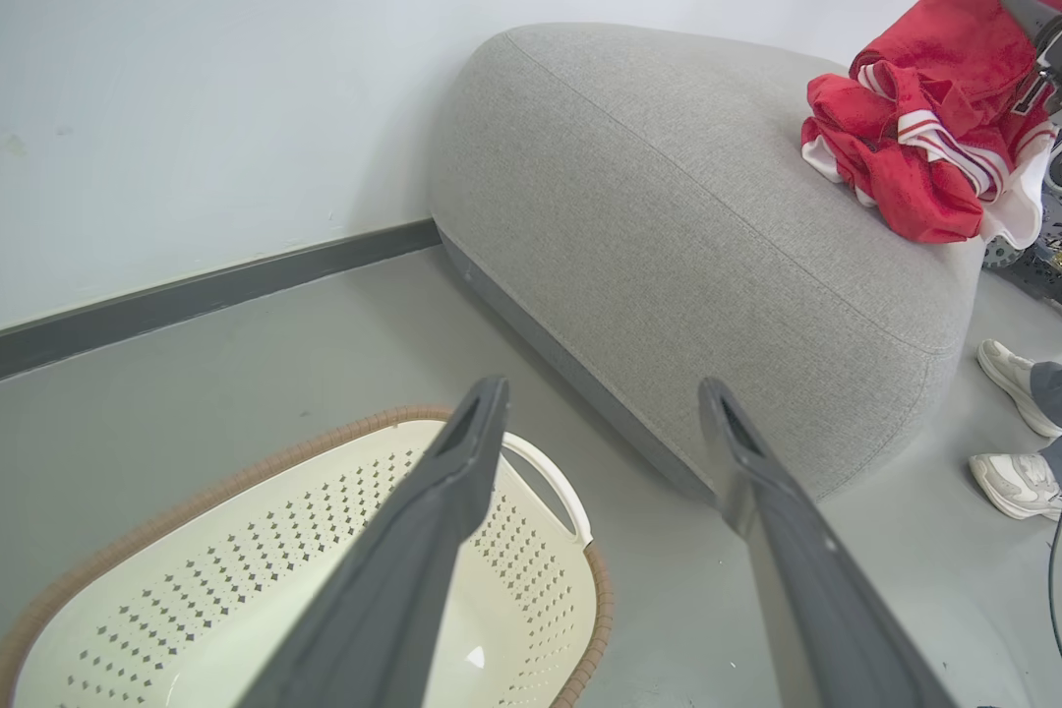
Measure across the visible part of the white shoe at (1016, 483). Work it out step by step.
True size ≈ 10.7 cm
Edge pixels: (1016, 454), (1016, 518)
Apparent size = 518 − 454 = 64 px
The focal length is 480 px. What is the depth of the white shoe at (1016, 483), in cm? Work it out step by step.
Depth = focal length × true size / apparent size = 480 × 10.7 / 64 = 80.2 cm
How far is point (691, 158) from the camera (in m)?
0.388
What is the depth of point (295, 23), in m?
0.367
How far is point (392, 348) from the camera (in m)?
0.554
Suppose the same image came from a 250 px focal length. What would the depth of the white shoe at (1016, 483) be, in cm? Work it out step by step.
Depth = focal length × true size / apparent size = 250 × 10.7 / 64 = 41.8 cm
